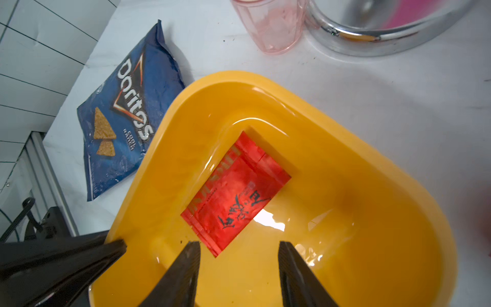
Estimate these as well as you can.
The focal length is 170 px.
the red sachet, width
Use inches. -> 2.0 inches.
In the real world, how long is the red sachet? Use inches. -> 3.8 inches.
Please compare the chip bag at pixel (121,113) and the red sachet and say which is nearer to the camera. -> The red sachet.
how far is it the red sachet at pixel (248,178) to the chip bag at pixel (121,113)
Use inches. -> 9.0 inches.
